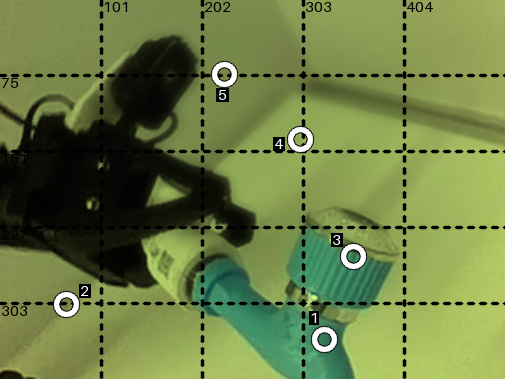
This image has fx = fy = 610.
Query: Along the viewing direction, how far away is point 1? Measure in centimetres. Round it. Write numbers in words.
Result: twenty-three centimetres
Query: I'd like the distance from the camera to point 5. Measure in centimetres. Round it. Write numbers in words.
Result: eighty-one centimetres
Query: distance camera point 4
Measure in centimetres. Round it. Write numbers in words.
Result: seventy-six centimetres
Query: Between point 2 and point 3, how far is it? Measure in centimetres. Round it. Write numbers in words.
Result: sixty-three centimetres
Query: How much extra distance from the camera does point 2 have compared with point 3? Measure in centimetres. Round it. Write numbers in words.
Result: fifty-five centimetres
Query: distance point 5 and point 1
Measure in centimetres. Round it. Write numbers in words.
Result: sixty-two centimetres
